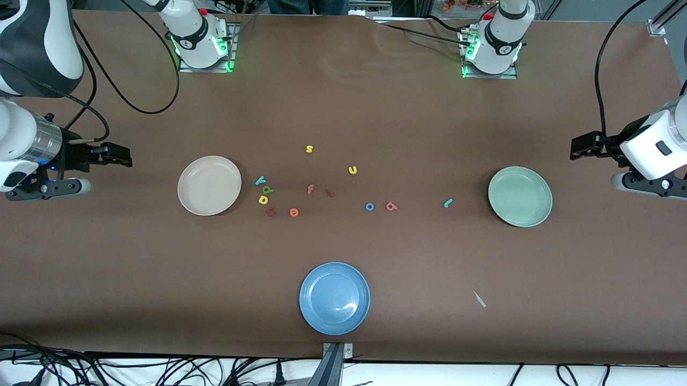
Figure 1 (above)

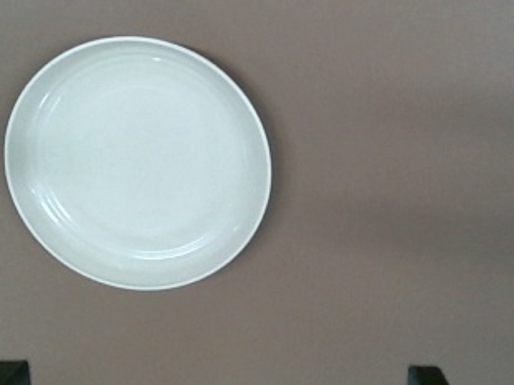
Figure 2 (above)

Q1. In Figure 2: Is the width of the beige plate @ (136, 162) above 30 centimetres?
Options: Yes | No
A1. No

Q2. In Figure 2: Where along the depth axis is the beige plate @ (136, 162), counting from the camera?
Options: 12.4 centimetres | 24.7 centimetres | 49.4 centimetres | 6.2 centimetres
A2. 49.4 centimetres

